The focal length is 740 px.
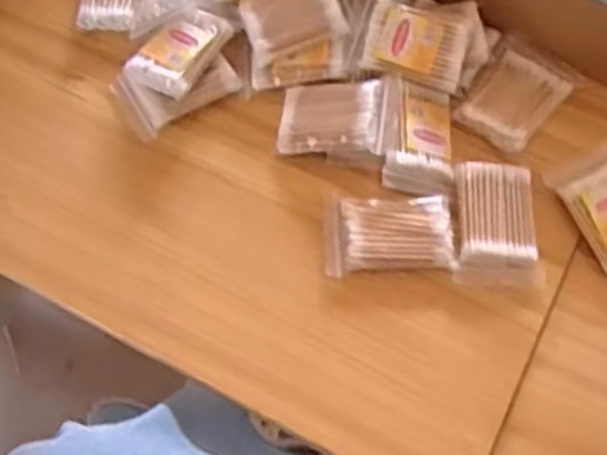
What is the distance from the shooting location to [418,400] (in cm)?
49.7

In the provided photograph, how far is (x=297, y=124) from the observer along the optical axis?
1.817ft

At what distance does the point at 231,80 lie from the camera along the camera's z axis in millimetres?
578

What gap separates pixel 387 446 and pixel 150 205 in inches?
9.66

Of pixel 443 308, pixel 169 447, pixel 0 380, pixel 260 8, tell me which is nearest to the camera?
pixel 169 447

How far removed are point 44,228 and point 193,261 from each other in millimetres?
114

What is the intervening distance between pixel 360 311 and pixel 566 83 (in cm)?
24.8

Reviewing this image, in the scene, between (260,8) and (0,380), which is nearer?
(260,8)

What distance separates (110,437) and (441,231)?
0.26 metres

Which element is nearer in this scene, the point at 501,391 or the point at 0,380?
the point at 501,391

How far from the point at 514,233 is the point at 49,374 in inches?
30.19

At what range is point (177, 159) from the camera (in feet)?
1.87

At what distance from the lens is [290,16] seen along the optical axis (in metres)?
0.57

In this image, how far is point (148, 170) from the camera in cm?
57.0

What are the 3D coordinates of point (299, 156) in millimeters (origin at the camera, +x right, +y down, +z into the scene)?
(-3, -54, 563)

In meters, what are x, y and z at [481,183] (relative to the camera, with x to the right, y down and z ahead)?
(0.129, -0.032, 0.547)

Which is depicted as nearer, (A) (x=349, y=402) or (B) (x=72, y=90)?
(A) (x=349, y=402)

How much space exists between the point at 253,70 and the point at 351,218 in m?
0.14

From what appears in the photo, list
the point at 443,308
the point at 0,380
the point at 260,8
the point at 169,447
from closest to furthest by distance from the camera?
the point at 169,447 < the point at 443,308 < the point at 260,8 < the point at 0,380

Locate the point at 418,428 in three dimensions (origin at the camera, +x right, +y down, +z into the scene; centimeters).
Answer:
(7.5, 13.1, 49.2)

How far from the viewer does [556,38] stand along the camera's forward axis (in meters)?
0.57

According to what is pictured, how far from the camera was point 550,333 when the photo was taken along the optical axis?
0.54 metres

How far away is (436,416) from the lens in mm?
494
